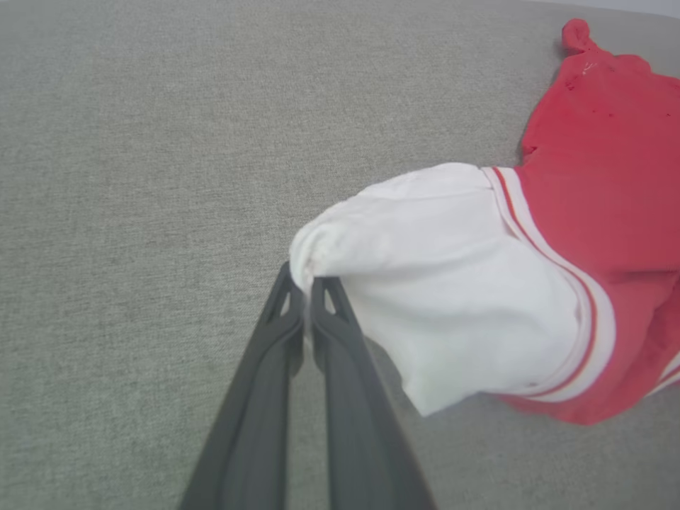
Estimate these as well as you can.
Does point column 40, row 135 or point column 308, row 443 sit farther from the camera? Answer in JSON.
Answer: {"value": "point column 40, row 135"}
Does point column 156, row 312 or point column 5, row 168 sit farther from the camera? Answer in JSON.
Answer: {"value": "point column 5, row 168"}
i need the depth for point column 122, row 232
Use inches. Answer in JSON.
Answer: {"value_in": 6.7}
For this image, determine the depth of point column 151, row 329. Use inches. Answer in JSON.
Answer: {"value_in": 5.9}
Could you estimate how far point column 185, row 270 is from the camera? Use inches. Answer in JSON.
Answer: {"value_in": 6.5}
